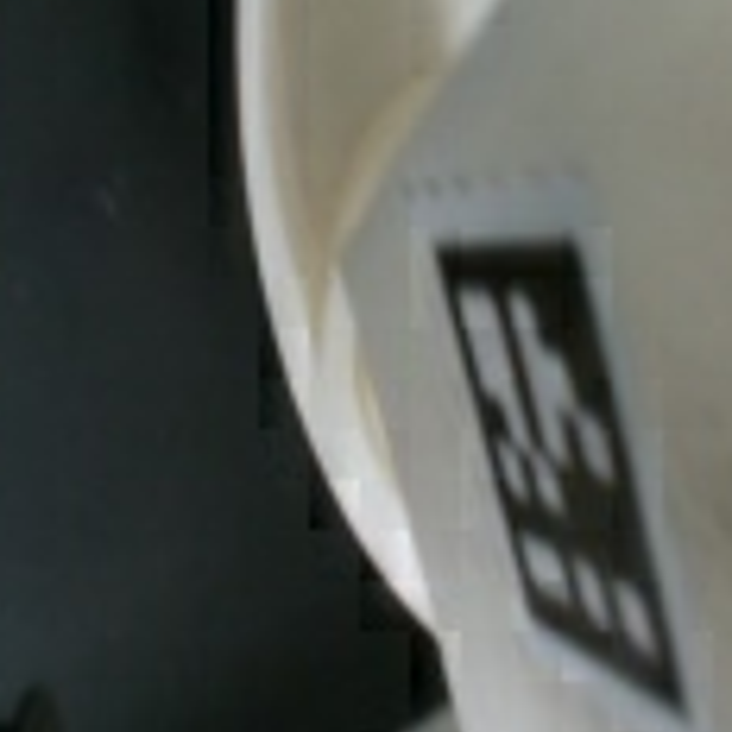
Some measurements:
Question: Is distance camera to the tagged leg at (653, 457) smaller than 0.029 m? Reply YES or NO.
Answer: NO

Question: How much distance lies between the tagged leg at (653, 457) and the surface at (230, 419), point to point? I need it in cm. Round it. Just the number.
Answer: 11

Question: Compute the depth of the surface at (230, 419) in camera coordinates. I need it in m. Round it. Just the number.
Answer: 0.16

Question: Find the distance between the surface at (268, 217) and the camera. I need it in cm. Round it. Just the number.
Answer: 12

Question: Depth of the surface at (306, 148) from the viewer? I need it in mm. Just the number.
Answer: 129

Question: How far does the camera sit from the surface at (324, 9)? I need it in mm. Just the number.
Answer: 134

